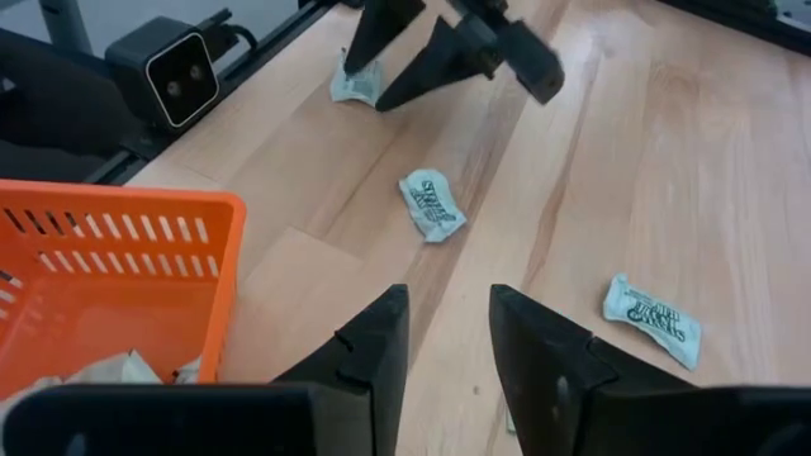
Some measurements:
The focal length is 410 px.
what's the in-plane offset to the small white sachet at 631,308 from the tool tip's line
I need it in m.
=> Just 0.111 m to the right and 0.062 m down.
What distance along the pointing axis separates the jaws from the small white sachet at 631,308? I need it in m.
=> Around 0.100 m to go.
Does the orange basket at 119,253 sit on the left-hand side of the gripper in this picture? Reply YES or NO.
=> YES
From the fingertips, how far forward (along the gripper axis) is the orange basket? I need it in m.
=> Approximately 0.069 m.
